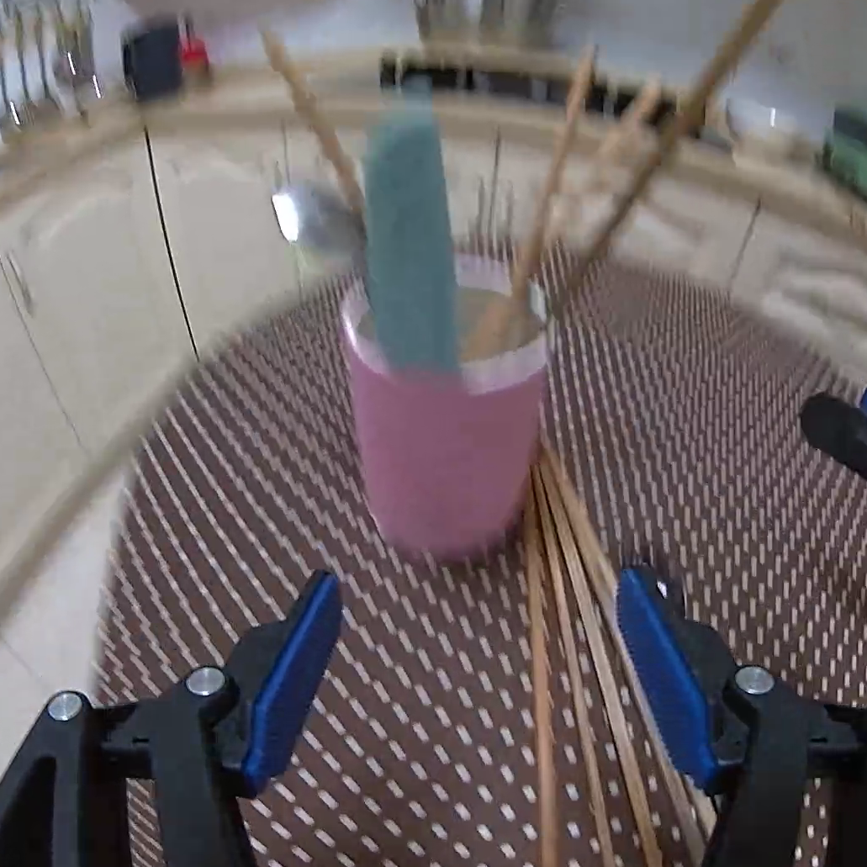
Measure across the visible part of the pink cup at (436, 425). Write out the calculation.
Real size ≈ 7.5 cm
Edges: (353, 415), (537, 438)
Apparent size = √((537 - 353)² + (438 - 415)²) = 185 px
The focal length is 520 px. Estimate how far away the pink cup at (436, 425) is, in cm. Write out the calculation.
Distance from the camera = focal length × real size / apparent size = 520 × 7.5 / 185 = 21.1 cm
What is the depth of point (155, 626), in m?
0.199
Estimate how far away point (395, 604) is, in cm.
22.5
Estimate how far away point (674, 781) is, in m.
0.171
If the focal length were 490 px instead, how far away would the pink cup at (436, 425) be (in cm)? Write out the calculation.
Distance from the camera = focal length × real size / apparent size = 490 × 7.5 / 185 = 19.9 cm
